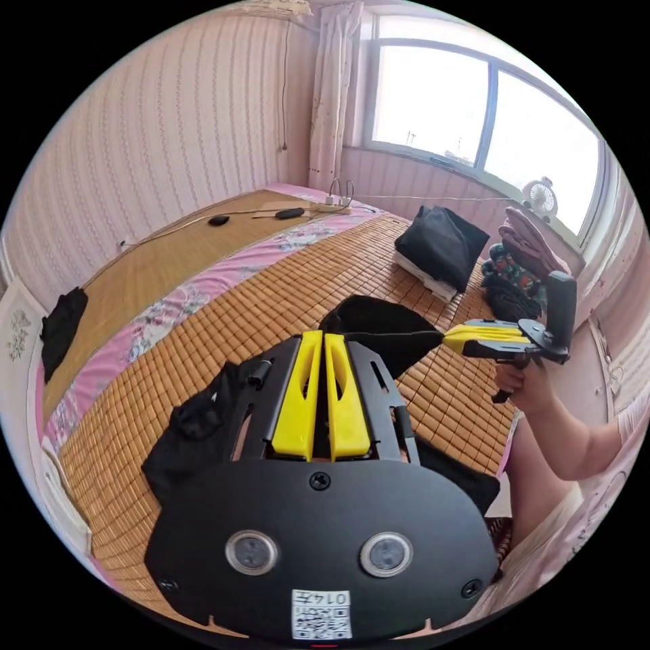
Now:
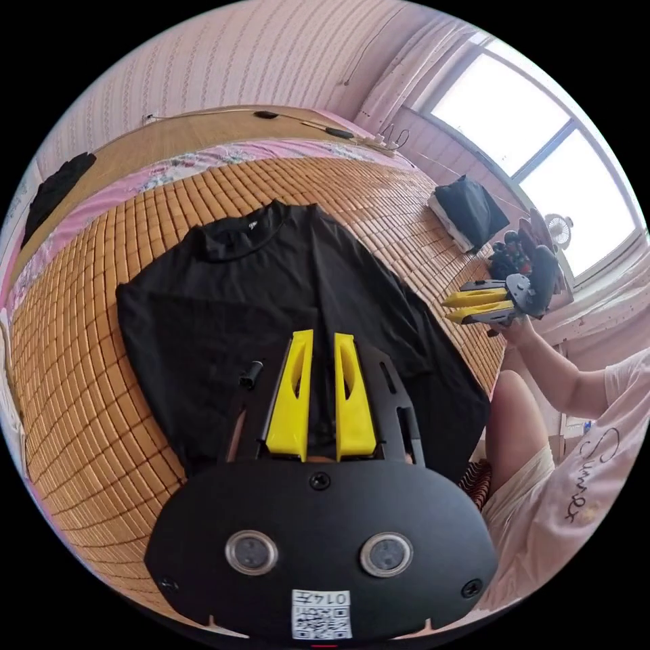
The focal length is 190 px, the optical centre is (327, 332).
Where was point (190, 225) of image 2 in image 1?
[173, 403]
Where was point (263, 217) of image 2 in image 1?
[221, 387]
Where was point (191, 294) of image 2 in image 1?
[188, 471]
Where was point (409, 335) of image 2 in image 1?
hidden
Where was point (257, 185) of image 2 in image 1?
[214, 339]
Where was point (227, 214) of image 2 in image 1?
[195, 387]
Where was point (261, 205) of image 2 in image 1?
[219, 367]
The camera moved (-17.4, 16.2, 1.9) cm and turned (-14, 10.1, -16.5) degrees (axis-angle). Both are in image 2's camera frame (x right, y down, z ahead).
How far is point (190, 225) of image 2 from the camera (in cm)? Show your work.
Same point in image 1: (173, 403)
Lens distortion: too large to triangulate
Estimated depth ≈ 25.2 cm
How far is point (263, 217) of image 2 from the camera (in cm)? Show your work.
Same point in image 1: (221, 387)
Lens distortion: too large to triangulate
Estimated depth ≈ 29.3 cm
